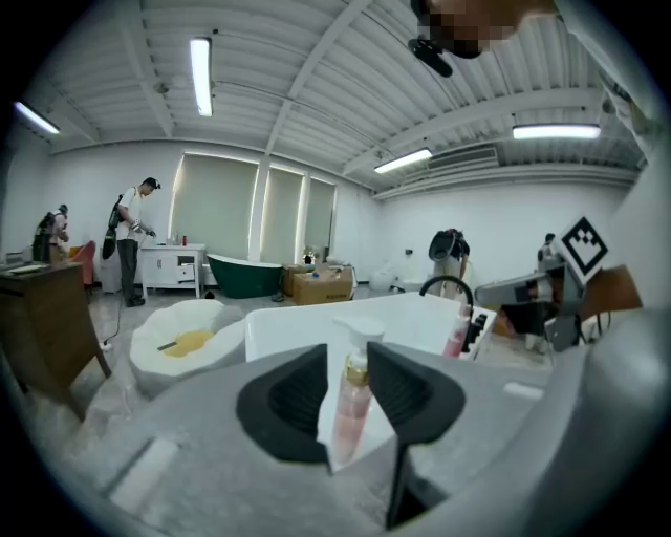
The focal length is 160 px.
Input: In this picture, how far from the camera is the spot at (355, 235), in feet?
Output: 14.3
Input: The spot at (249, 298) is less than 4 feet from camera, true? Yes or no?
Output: No
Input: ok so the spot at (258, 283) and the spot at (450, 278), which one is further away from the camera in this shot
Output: spot at (258, 283)
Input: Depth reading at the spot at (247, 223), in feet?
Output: 9.3
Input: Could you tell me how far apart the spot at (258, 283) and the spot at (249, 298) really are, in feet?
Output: 1.0
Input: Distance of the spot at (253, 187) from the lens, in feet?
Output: 9.2
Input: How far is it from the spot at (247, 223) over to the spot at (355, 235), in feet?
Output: 9.0
